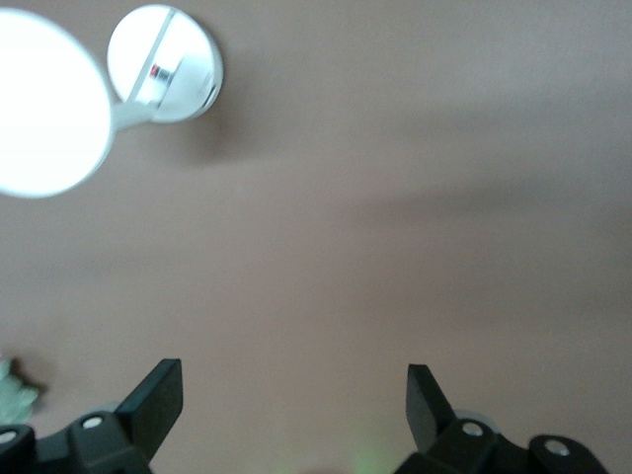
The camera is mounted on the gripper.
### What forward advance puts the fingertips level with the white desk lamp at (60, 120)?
111 millimetres.

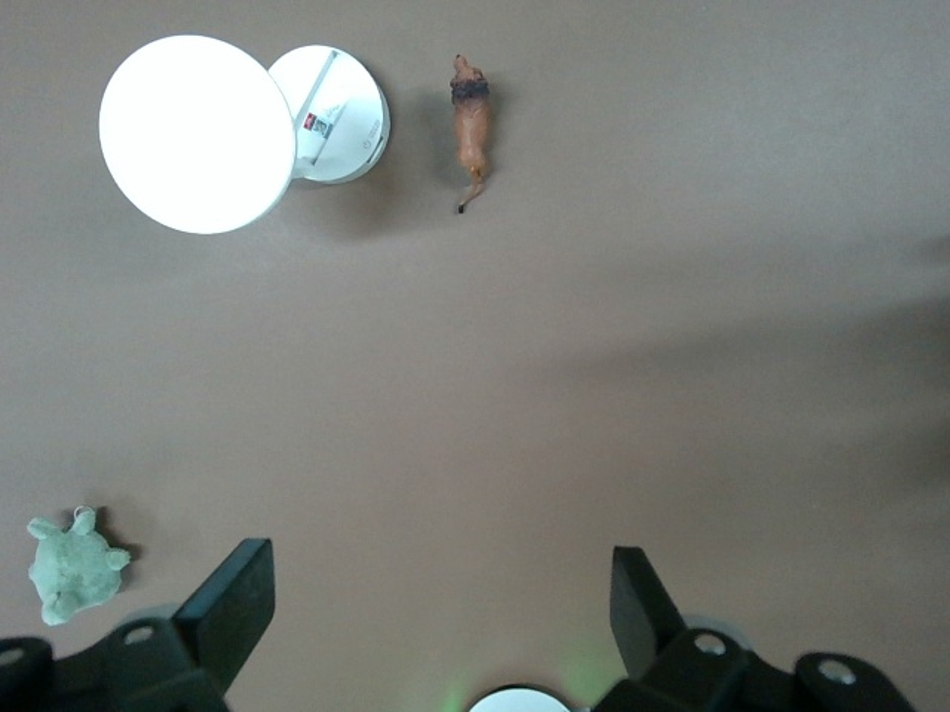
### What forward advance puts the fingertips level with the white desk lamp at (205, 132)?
209 millimetres.

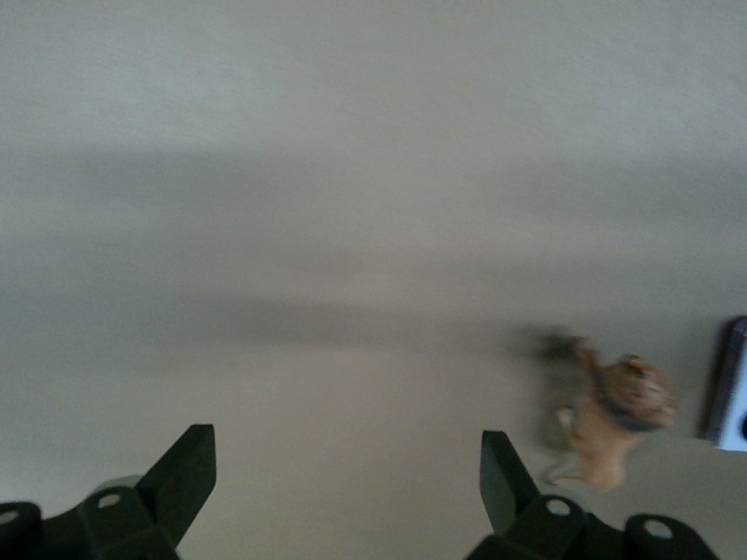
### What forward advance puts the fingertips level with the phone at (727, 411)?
103 millimetres.

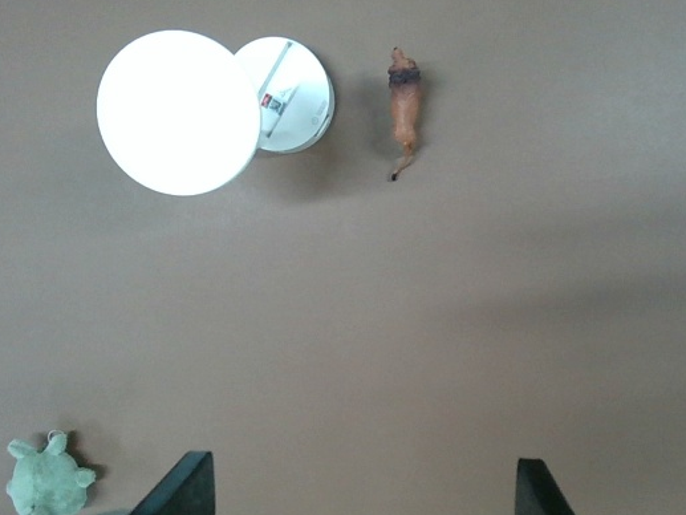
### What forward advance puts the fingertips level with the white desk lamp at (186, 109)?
230 millimetres.

